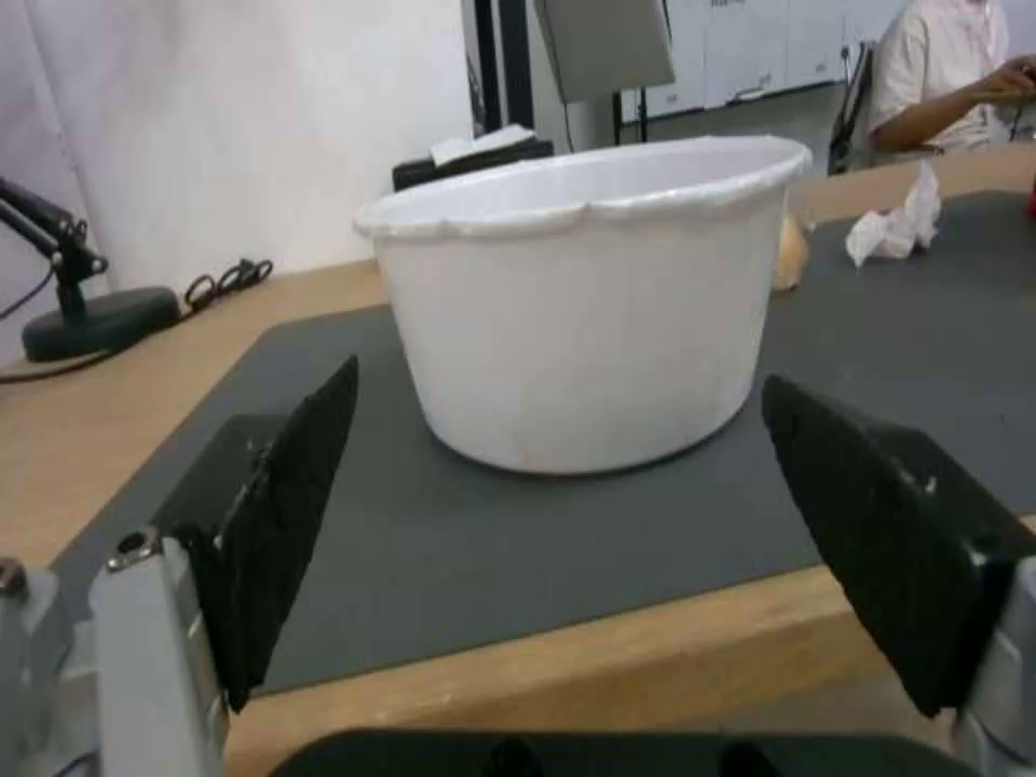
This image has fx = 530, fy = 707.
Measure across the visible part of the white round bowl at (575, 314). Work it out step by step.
Physical span ~ 16.8 cm
Edge pixels: (403, 342), (769, 284)
Span in pixels = sqrt((769 - 403)**2 + (342 - 284)**2) = 371 px
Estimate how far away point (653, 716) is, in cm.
18.1
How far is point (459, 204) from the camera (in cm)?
35.7
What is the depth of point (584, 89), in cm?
183.6
